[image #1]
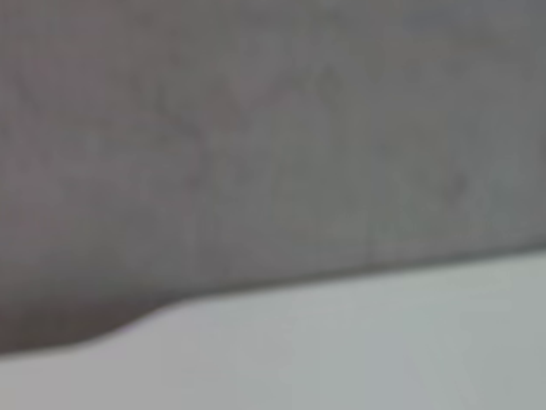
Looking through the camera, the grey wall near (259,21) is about 44.5 centimetres away.
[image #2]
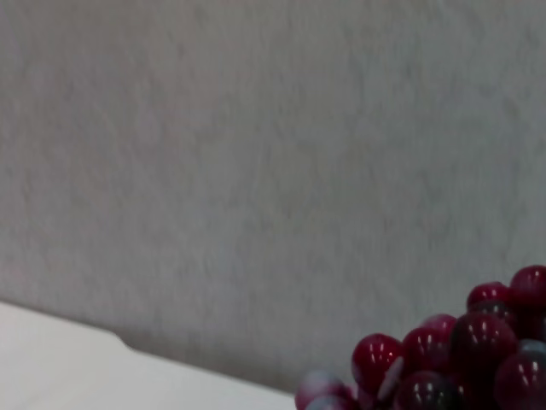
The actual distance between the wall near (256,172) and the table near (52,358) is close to 31.1 centimetres.
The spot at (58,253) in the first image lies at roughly 49.8 centimetres from the camera.
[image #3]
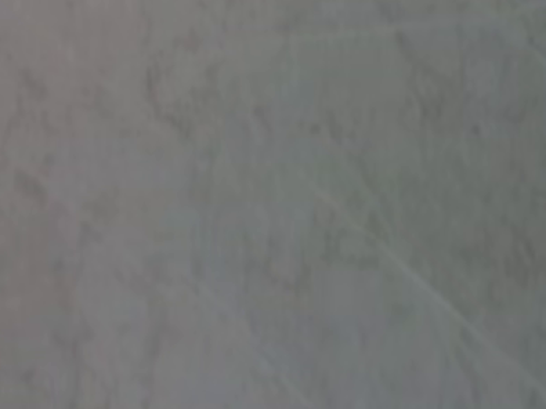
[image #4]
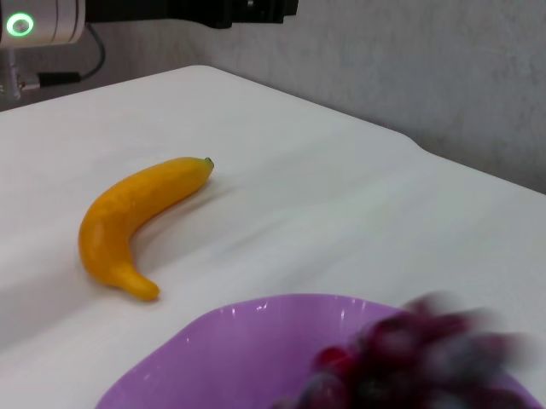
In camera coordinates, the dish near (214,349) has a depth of 32.0 centimetres.
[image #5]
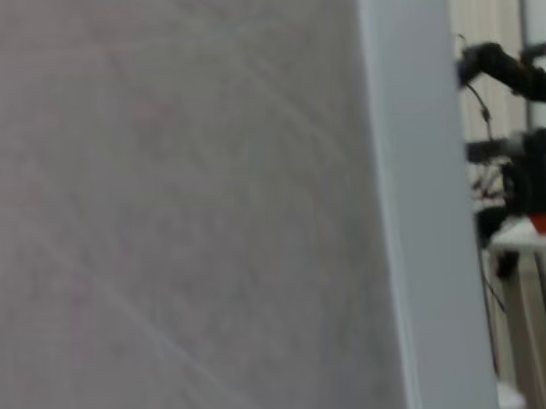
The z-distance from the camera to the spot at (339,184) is 53.2 centimetres.
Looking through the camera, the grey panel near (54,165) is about 48.0 centimetres away.
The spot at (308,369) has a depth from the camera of 52.9 centimetres.
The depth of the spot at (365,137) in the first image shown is 47.1 centimetres.
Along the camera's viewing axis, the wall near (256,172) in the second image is 56.1 centimetres out.
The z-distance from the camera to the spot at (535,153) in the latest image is 204.1 centimetres.
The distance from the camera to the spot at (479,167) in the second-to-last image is 60.0 centimetres.
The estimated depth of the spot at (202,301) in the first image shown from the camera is 48.7 centimetres.
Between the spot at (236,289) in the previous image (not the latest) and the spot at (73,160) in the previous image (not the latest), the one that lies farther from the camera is the spot at (73,160) in the previous image (not the latest).
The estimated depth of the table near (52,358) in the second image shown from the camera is 58.4 centimetres.
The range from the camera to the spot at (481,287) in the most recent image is 54.8 centimetres.
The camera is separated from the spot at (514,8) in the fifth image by 344.5 centimetres.
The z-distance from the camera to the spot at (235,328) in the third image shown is 51.9 centimetres.
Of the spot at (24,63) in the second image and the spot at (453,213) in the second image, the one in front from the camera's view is the spot at (453,213) in the second image.
